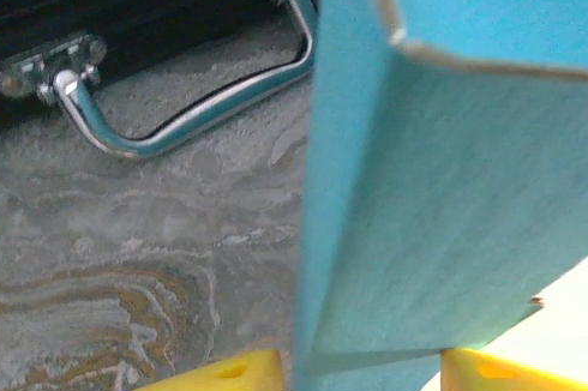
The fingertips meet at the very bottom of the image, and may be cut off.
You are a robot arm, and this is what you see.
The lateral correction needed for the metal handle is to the left.
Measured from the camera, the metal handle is eighteen centimetres away.
